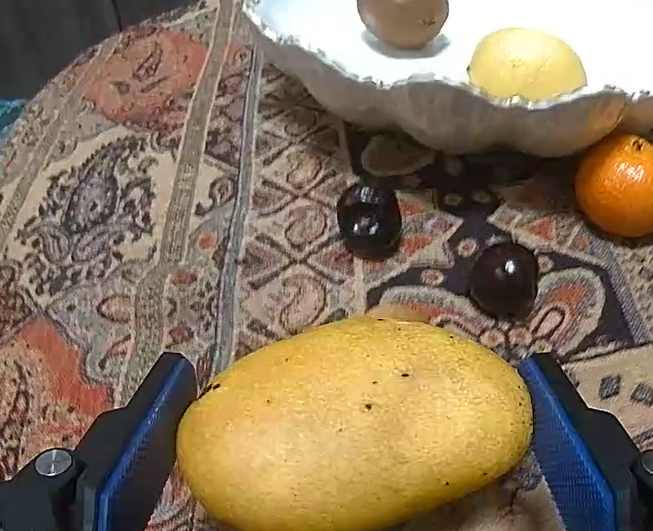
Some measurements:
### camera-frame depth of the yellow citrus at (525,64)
8.2 in

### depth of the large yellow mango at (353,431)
3.7 in

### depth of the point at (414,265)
8.1 in

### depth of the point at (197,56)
13.6 in

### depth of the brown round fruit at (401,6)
11.0 in

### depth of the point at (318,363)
4.1 in

